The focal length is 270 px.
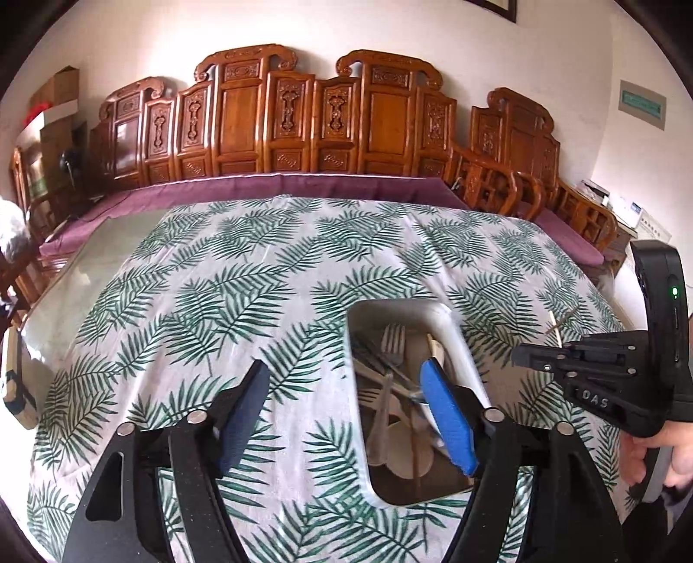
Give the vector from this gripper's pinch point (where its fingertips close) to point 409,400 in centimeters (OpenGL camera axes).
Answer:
(6.1, -6.7, -10.7)

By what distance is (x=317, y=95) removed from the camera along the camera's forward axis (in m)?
0.966

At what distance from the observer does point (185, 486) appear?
45 millimetres

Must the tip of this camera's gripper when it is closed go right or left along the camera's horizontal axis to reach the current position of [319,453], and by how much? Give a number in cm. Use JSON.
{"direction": "left", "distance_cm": 2.4}

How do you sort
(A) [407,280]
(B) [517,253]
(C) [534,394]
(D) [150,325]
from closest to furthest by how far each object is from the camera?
(C) [534,394]
(D) [150,325]
(A) [407,280]
(B) [517,253]

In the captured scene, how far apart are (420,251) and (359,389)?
1.012 ft

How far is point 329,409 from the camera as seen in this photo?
9.78 inches

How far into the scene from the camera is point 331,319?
1.107 feet

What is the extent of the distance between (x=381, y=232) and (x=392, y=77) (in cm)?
100.3

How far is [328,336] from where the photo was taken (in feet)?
1.041

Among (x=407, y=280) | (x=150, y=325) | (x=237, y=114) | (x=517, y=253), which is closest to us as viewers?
(x=150, y=325)

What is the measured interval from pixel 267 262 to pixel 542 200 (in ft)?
3.020

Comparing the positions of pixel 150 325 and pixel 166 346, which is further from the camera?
pixel 150 325

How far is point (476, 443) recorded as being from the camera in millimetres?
68

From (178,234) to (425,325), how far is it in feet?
1.654

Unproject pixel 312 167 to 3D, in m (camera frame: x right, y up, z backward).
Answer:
(-0.158, 0.593, -1.134)

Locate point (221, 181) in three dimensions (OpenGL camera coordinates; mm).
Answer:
(-550, 502, -1009)

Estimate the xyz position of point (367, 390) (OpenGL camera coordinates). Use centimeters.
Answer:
(2.2, -9.5, -25.1)

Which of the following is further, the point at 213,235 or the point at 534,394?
the point at 213,235

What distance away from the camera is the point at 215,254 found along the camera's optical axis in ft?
1.391

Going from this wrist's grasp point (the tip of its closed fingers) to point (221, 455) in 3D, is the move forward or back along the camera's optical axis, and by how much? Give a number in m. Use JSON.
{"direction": "back", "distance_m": 0.065}

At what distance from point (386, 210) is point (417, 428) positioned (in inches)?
19.56

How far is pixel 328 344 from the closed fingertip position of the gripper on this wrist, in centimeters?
18.0

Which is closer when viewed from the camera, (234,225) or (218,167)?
(234,225)

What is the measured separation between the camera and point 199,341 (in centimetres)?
28.9

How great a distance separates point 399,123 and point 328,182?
0.480 m

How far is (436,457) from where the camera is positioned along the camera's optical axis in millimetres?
202
